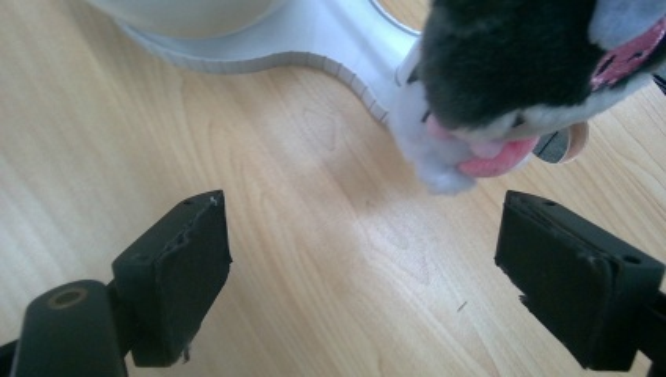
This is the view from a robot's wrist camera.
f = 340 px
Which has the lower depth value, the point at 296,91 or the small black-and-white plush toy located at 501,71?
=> small black-and-white plush toy located at 501,71
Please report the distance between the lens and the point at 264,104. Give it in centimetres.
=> 21.1
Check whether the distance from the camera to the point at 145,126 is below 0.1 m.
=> No
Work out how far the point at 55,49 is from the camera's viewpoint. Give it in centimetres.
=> 20.2
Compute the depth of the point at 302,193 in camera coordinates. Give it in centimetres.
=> 20.6
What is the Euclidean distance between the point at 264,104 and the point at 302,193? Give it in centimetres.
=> 6.0
